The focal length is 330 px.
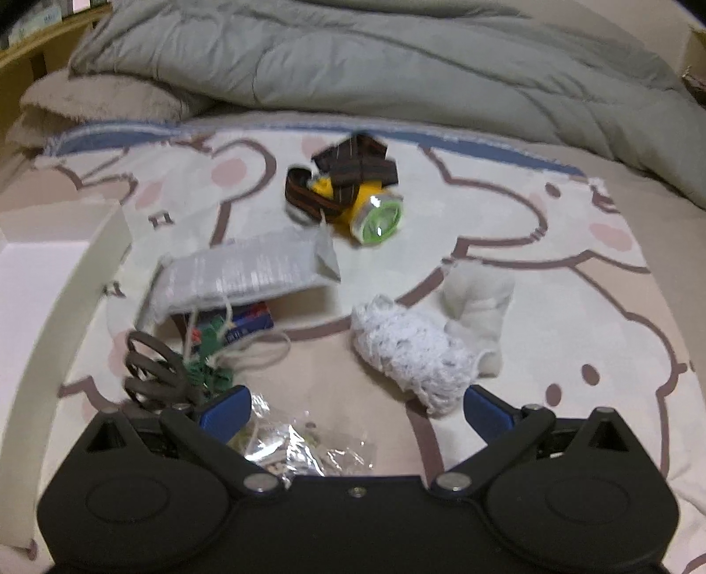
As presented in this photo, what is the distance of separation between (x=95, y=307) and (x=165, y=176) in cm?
18.8

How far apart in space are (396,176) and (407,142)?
11.2cm

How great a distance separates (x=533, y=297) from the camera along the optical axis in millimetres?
254

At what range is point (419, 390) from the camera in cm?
17.7

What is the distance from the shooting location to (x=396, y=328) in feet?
0.607

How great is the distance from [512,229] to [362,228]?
161mm

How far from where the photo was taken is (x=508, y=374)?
0.210 metres

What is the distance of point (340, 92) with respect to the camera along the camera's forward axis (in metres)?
0.445

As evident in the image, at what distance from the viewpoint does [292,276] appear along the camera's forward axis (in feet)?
0.681

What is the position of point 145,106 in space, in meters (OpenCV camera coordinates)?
(-0.371, -0.348, 0.399)

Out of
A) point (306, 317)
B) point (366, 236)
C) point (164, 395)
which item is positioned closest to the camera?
point (164, 395)

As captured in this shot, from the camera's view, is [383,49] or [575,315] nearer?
[575,315]

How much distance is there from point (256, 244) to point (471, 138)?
1.225ft

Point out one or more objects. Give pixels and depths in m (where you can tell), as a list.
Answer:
- white lace roll (410, 348)
- cartoon-print sheet (574, 309): 0.248 m
- crinkled clear plastic packet (305, 450)
- yellow headlamp (365, 204): 0.258 m
- white folded cloth (480, 305): 0.203 m
- grey-white flat packet (242, 274): 0.202 m

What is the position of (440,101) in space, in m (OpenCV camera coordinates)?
(0.130, -0.334, 0.446)

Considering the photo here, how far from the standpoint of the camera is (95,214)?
24.3 cm

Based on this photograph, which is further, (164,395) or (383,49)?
(383,49)

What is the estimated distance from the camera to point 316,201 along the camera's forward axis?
0.854 feet
